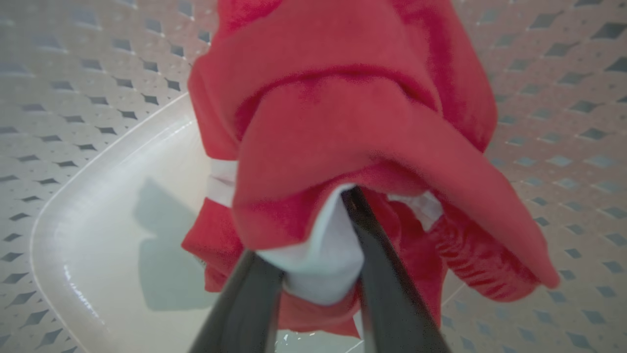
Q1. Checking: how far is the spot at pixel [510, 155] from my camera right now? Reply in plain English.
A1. Estimated at 12.8 cm.

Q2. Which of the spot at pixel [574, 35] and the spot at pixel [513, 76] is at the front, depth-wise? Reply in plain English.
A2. The spot at pixel [574, 35] is in front.

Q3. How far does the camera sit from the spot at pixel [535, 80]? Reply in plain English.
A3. Roughly 9.9 cm from the viewpoint.

